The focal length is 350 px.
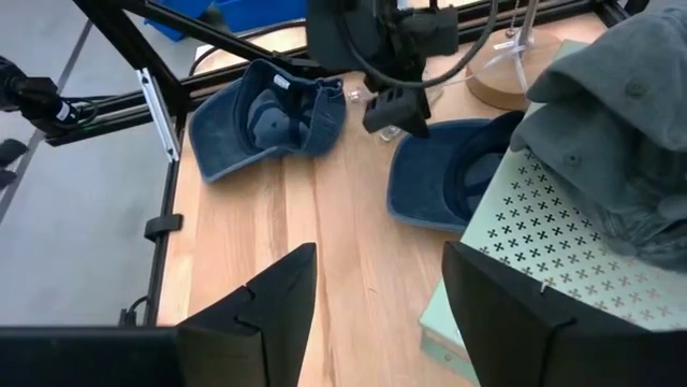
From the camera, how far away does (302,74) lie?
58.8 centimetres

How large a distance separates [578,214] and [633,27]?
133 mm

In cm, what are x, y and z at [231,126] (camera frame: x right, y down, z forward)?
(-18.6, -11.3, 56.5)

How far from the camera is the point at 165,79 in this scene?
577 millimetres

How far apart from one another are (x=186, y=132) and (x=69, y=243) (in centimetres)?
139.6

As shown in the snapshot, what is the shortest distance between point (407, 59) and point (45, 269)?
1866 millimetres

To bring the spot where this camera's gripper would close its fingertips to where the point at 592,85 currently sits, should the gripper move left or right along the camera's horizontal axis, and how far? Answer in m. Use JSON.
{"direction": "right", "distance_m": 0.132}

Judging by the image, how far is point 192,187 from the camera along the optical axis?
1.814 ft

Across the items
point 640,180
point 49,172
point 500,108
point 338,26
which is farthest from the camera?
point 49,172

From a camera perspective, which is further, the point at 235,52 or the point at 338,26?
the point at 235,52

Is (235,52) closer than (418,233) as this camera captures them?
No

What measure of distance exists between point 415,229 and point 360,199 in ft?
0.290

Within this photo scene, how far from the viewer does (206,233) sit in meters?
0.507

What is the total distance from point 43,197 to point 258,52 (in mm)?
1818

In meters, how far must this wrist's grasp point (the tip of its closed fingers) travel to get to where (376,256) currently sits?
0.339

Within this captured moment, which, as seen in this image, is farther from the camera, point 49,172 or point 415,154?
point 49,172

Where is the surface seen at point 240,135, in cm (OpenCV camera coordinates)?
(-16.7, -9.5, 55.5)

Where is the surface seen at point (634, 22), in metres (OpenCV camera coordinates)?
(0.165, -0.099, 0.196)

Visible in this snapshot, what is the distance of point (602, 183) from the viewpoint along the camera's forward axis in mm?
219

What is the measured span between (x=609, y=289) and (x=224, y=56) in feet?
2.289

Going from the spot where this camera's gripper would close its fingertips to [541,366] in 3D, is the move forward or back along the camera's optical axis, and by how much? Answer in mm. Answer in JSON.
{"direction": "back", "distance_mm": 48}

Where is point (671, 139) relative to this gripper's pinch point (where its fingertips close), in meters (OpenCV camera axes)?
(0.163, -0.049, 0.074)

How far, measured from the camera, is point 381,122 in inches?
13.45

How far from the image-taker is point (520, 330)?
0.067 metres

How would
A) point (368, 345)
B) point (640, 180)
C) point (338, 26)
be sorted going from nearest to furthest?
point (640, 180) < point (338, 26) < point (368, 345)

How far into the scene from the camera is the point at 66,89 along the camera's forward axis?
82.99 inches

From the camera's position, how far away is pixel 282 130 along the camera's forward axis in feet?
1.703
